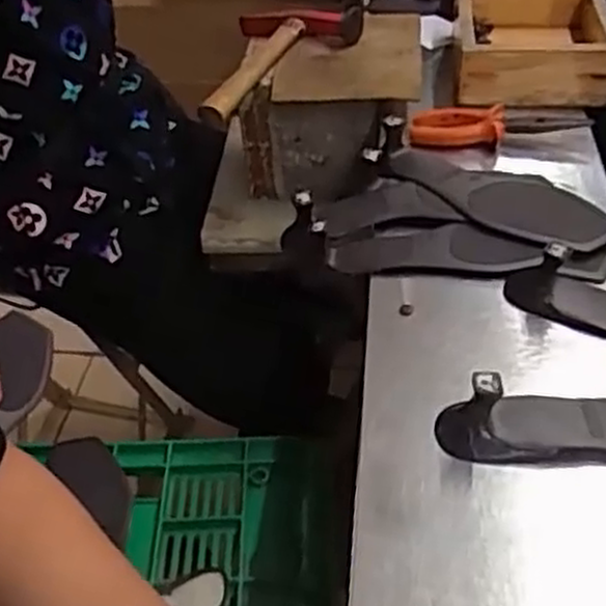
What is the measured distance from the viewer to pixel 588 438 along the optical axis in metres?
0.505

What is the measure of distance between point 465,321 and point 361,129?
0.339m

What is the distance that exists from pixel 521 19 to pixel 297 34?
260 millimetres

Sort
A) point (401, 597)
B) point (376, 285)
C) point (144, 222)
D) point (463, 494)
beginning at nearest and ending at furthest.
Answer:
1. point (401, 597)
2. point (463, 494)
3. point (376, 285)
4. point (144, 222)

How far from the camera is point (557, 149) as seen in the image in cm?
77.5

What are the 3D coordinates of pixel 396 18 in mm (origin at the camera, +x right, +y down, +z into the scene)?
(112, -342, 990)

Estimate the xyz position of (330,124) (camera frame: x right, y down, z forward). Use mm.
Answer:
(29, -192, 879)

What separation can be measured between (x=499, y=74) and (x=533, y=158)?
0.341ft

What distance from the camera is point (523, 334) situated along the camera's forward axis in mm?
588

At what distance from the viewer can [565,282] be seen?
24.67 inches

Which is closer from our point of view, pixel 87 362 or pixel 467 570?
pixel 467 570

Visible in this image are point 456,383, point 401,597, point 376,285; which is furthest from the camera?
point 376,285

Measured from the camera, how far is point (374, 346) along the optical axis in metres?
0.599

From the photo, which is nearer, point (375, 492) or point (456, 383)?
point (375, 492)

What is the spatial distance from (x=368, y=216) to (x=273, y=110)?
241mm

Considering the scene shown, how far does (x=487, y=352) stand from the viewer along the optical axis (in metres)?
0.577

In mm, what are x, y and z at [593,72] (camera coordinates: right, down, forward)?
(283, -227, 826)

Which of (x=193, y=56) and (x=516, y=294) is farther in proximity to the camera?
(x=193, y=56)

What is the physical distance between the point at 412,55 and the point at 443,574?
586mm

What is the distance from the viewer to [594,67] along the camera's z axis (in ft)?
2.703

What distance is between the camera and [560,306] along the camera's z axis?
60.2 cm

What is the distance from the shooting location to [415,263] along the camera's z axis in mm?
651

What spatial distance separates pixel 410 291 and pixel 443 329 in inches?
1.92
